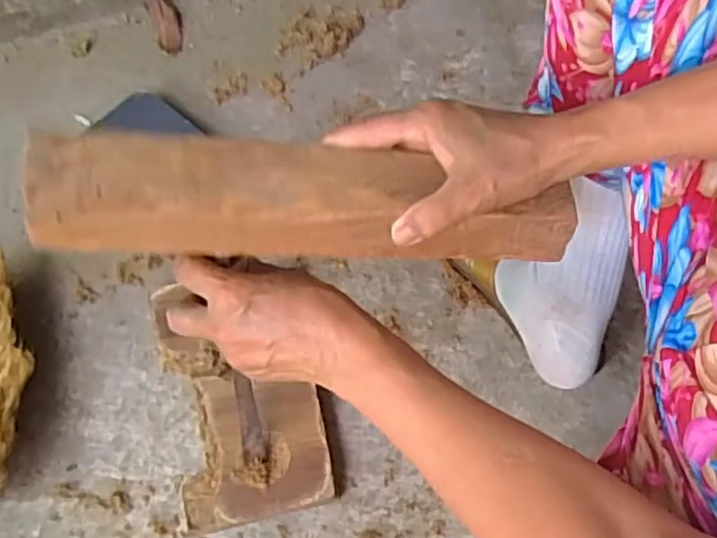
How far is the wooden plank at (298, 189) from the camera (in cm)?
39.3
